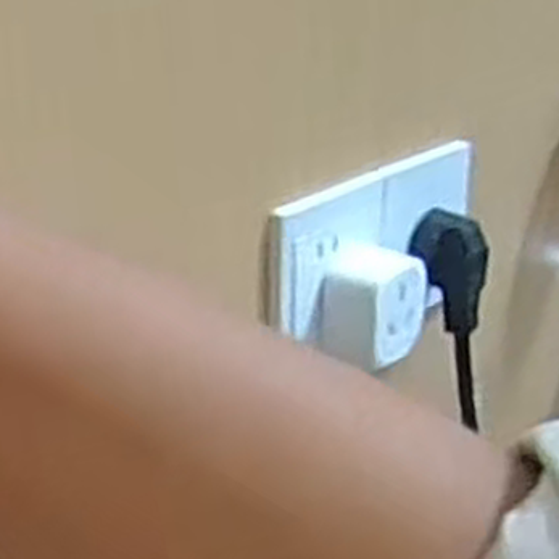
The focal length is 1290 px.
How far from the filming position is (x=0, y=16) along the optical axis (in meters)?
0.43

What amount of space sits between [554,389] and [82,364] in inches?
28.04

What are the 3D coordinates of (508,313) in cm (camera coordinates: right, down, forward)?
(14.4, 2.1, 80.3)

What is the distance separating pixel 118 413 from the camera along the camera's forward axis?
21.9cm

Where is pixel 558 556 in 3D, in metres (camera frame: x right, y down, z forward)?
(0.044, 0.044, 0.201)

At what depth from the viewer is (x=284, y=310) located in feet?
1.93

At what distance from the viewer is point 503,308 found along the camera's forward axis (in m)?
0.80

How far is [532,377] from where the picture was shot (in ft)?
2.81

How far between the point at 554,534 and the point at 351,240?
1.374 feet

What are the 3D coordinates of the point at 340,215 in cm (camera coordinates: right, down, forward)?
(2.9, -3.0, 60.8)

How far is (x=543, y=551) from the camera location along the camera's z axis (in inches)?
8.01

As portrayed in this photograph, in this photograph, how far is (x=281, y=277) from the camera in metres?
0.58

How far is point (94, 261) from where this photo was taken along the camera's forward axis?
0.775ft

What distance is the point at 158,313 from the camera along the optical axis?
0.758ft
